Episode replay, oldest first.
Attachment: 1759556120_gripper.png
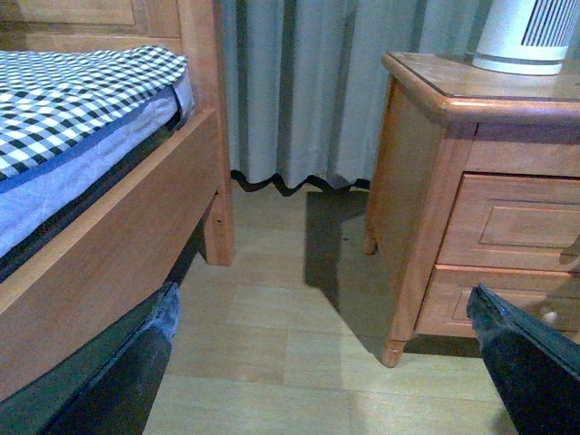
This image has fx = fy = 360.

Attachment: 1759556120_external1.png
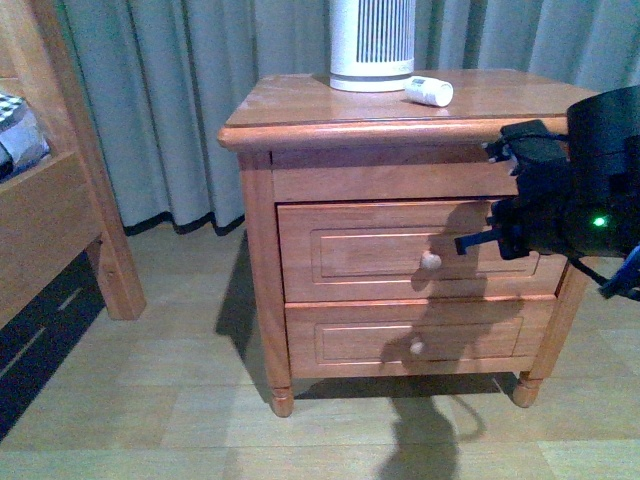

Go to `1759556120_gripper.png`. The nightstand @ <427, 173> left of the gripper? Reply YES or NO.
NO
